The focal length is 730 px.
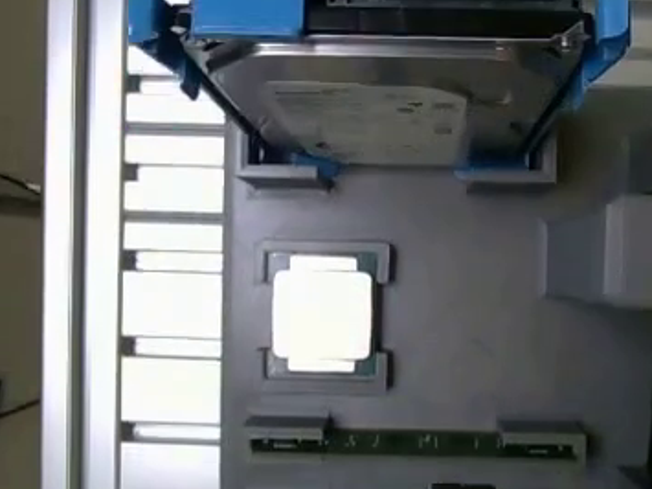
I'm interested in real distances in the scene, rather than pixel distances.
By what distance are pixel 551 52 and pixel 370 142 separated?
0.335ft

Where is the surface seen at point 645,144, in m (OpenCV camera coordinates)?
(0.131, -0.041, 0.287)

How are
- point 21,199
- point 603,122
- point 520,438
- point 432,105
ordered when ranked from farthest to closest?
point 21,199 > point 603,122 > point 520,438 > point 432,105

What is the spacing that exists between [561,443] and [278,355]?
0.411 feet

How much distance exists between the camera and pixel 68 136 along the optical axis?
34.9cm

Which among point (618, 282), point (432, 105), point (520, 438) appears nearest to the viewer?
point (618, 282)

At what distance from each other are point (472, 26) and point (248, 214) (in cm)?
17.5

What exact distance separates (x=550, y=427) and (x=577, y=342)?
0.130 ft

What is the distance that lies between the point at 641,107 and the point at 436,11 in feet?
0.582

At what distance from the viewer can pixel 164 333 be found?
0.341 metres

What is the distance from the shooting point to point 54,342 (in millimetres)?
346

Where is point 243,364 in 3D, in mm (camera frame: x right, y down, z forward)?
(-37, 54, 327)

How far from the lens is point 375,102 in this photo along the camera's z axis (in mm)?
217

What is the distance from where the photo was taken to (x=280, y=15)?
0.173 metres

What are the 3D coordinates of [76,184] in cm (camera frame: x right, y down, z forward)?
(-11.4, -2.7, 35.0)

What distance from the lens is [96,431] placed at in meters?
0.343

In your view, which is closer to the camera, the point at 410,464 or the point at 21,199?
the point at 410,464

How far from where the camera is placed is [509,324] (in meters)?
0.311

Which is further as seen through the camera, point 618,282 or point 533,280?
point 533,280

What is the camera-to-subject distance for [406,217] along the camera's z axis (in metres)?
0.320

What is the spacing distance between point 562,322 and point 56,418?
0.774 ft

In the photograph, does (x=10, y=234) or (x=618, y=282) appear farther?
(x=10, y=234)

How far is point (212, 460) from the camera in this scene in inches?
13.18
